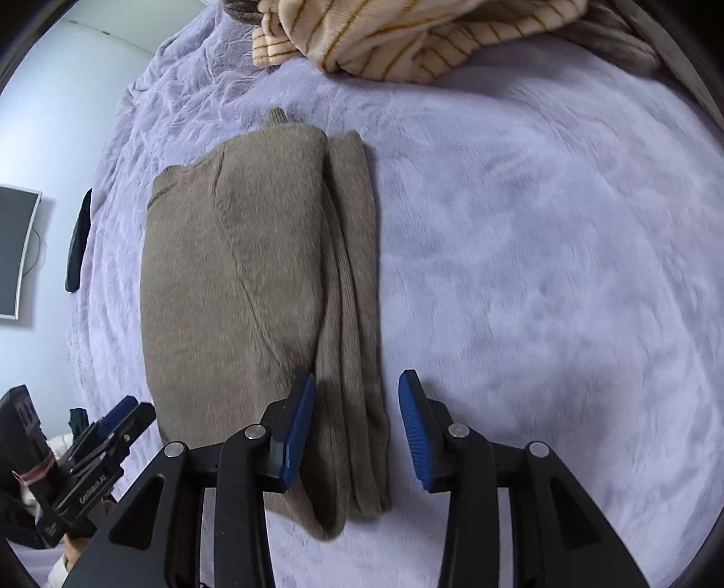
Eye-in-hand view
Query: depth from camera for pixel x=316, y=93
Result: Pixel x=316, y=93 sits about 16.8 cm away.
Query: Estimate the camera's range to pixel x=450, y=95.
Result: It's roughly 12.9 cm from the lens.
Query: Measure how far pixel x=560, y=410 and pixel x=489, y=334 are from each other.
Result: Roughly 5.6 cm in a straight line.
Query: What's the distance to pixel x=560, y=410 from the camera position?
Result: Pixel x=560, y=410 sits about 10.2 cm away.
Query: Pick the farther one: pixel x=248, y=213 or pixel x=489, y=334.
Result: Farther: pixel x=248, y=213
